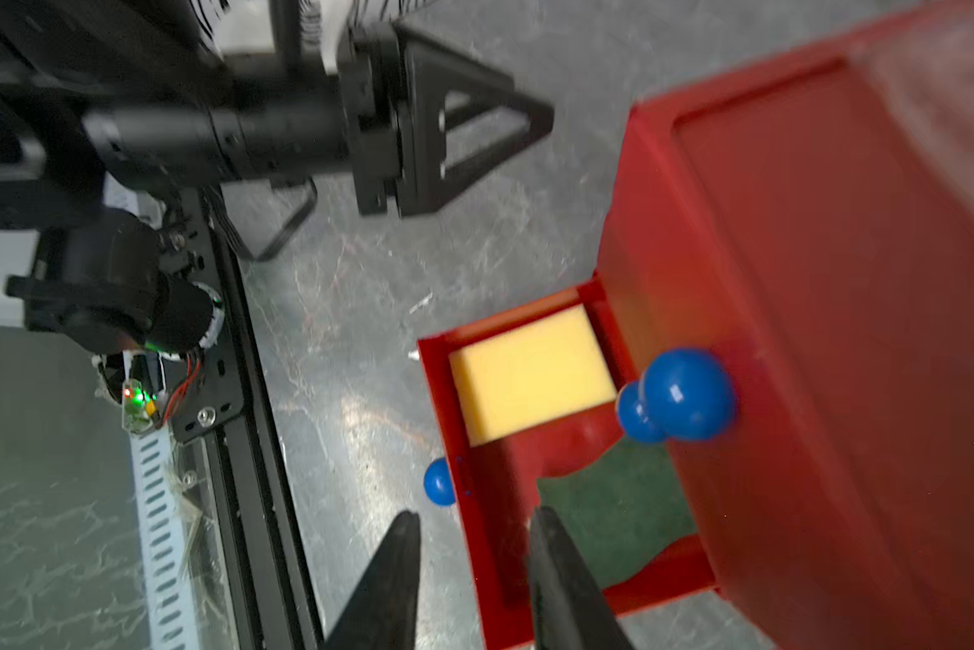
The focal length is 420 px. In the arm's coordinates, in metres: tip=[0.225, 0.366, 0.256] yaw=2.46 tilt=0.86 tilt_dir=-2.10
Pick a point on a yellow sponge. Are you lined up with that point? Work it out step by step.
Yellow sponge: at (531, 376)
Going straight down, the gripper lands at: (535, 486)
Error right in the picture ≈ 0.003 m
Error up in the picture ≈ 0.074 m
Picture right, in the arm's axes = (cos(yaw), sin(yaw)) = (cos(2.46), sin(2.46)) = (-0.777, 0.630)
Picture up, in the arm's axes = (-sin(yaw), cos(yaw)) = (-0.630, -0.777)
Move = error right * picture right + error up * picture up = 0.003 * (-0.777, 0.630) + 0.074 * (-0.630, -0.777) = (-0.049, -0.056) m
New position = tip + move = (0.225, 0.366) + (-0.049, -0.056) = (0.176, 0.310) m
Length of the move = sqrt((-0.049)^2 + (-0.056)^2) = 0.074 m
Lined up (within 0.02 m)? 0.074 >= 0.02, so no
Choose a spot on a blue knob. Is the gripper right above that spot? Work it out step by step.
Blue knob: at (686, 392)
Going straight down, the gripper lands at: (535, 486)
Error right in the picture ≈ 0.063 m
Error up in the picture ≈ 0.035 m
Picture right, in the arm's axes = (cos(yaw), sin(yaw)) = (cos(2.46), sin(2.46)) = (-0.777, 0.630)
Picture up, in the arm's axes = (-sin(yaw), cos(yaw)) = (-0.630, -0.777)
Move = error right * picture right + error up * picture up = 0.063 * (-0.777, 0.630) + 0.035 * (-0.630, -0.777) = (-0.071, 0.012) m
New position = tip + move = (0.225, 0.366) + (-0.071, 0.012) = (0.154, 0.378) m
Length of the move = sqrt((-0.071)^2 + 0.012^2) = 0.072 m
Lined up (within 0.02 m)? 0.072 >= 0.02, so no
